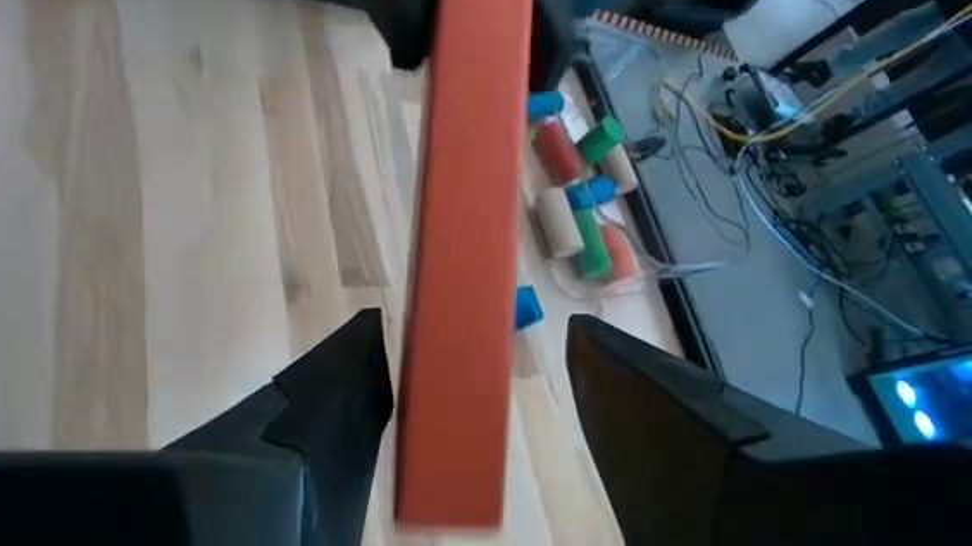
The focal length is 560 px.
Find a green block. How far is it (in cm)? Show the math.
Pixel: (595, 260)
Endpoints: (578, 213), (599, 278)
Size in the image = √((599 - 578)² + (278 - 213)²) = 68 px
Real size ≈ 6.5 cm
Distance from the camera = focal length × real size / size in the image = 560 × 6.5 / 68 = 53.5 cm
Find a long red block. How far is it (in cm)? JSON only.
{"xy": [457, 362], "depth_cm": 7.0}
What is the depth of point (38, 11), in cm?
38.7
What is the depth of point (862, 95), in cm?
275.8
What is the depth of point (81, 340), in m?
0.315
